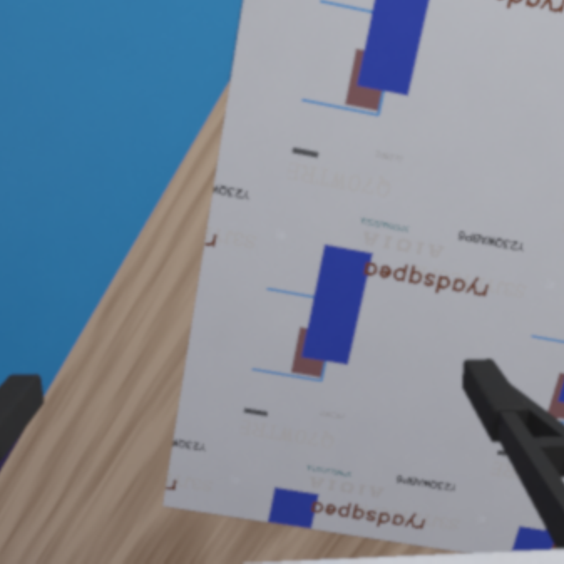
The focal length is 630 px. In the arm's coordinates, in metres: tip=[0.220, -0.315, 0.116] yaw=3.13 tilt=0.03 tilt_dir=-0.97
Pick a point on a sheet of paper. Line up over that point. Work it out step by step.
Sheet of paper: at (471, 223)
Spot straight below the gripper: (270, 282)
Offset right in the picture ≈ 0.068 m
Offset up in the picture ≈ 0.020 m
Picture right, in the arm's axes = (cos(yaw), sin(yaw)) = (cos(3.13), sin(3.13)) = (-1.000, 0.012)
Picture up, in the arm's axes = (-sin(yaw), cos(yaw)) = (-0.012, -1.000)
Move = offset right × picture right + offset up × picture up = 0.068 × (-1.000, 0.012) + 0.020 × (-0.012, -1.000) = (-0.068, -0.019) m
New position = tip + move = (0.220, -0.315) + (-0.068, -0.019) = (0.152, -0.334) m
Length of the move = √((-0.068)² + (-0.019)²) = 0.071 m
Already lined up (within 0.02 m)? 0.071 ≥ 0.02, so no
